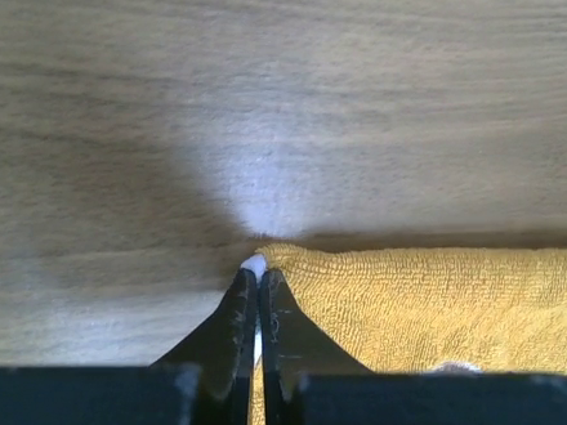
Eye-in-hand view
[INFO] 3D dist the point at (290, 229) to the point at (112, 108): 6.1 cm
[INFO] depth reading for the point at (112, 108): 12.0 cm
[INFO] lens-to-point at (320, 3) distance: 12.8 cm
